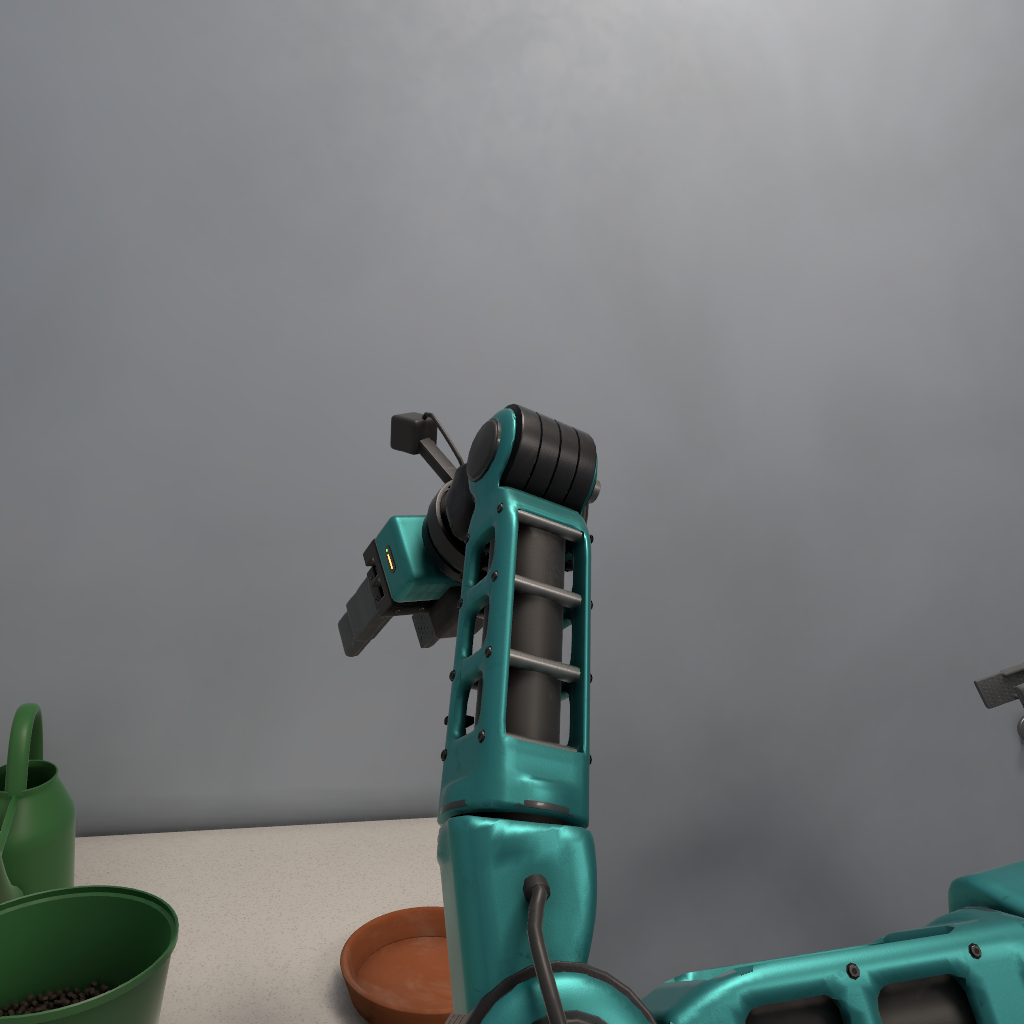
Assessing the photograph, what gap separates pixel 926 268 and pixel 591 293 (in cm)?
52.3

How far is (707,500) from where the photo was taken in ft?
3.58

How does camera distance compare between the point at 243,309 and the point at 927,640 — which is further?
the point at 927,640

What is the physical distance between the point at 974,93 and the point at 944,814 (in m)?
1.07

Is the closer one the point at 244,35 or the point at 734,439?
the point at 244,35

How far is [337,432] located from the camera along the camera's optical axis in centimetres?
95.4

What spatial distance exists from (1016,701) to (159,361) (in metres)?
1.31

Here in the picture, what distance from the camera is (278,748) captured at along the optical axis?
3.127ft

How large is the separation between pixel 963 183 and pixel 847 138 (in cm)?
20.5

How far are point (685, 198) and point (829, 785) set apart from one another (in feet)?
2.78

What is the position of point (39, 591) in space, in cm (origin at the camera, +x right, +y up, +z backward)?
(-51.3, -8.6, -87.6)

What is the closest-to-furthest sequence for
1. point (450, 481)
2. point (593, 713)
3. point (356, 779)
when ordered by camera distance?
1. point (450, 481)
2. point (356, 779)
3. point (593, 713)

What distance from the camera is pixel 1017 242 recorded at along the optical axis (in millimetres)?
1212

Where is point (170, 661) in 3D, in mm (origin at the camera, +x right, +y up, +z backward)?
(-387, -170, -916)

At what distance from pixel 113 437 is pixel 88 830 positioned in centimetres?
43.9

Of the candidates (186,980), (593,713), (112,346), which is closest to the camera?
(186,980)

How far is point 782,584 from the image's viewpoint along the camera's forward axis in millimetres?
1130

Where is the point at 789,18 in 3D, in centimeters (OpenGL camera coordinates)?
(37.4, 66.6, -108.9)

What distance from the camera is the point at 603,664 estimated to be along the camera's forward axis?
1.06 meters

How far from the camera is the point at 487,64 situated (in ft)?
3.22

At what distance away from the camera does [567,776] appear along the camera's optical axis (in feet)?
1.17

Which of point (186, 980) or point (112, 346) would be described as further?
point (112, 346)

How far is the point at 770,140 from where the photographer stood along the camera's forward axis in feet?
3.58
